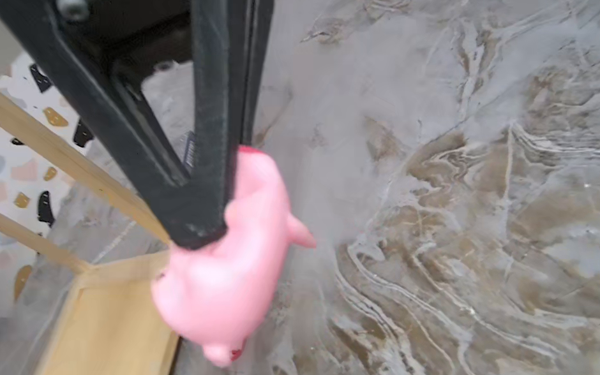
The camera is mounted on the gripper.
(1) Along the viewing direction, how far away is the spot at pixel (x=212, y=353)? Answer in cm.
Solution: 10.1 cm or so.
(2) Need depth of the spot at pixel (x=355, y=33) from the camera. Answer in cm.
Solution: The depth is 45.0 cm.
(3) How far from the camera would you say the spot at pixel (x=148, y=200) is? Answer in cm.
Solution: Approximately 11.0 cm.
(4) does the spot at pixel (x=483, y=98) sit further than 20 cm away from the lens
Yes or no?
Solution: Yes
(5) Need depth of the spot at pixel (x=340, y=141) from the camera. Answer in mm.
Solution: Depth: 376 mm.
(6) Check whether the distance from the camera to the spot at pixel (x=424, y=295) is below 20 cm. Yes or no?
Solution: No
